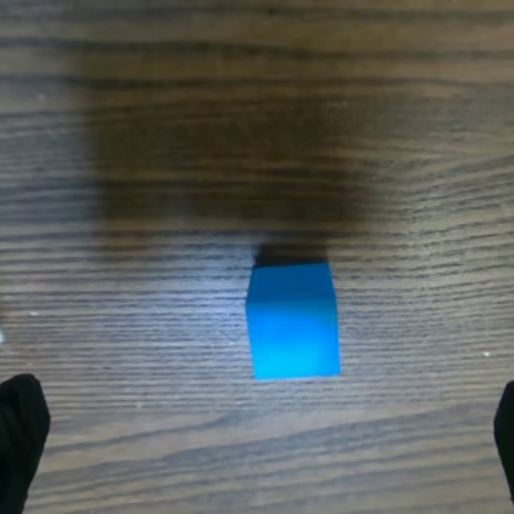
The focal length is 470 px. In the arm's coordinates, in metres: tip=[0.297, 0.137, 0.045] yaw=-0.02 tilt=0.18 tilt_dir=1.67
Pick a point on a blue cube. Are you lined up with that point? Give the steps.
Blue cube: pixel (290, 307)
Where the gripper would land: (273, 329)
Gap right in the picture ≈ 0.005 m
Gap up in the picture ≈ 0.007 m
Picture right, in the arm's axes = (cos(yaw), sin(yaw)) = (cos(-0.02), sin(-0.02)) = (1.000, -0.020)
Picture up, in the arm's axes = (-sin(yaw), cos(yaw)) = (0.020, 1.000)
Move = gap right · picture right + gap up · picture up = 0.005 · (1.000, -0.020) + 0.007 · (0.020, 1.000) = (0.005, 0.007) m
New position = tip + move = (0.297, 0.137) + (0.005, 0.007) = (0.302, 0.144) m
Length of the move = √(0.005² + 0.007²) = 0.009 m
Lined up (within 0.02 m)? 0.009 < 0.02, so yes
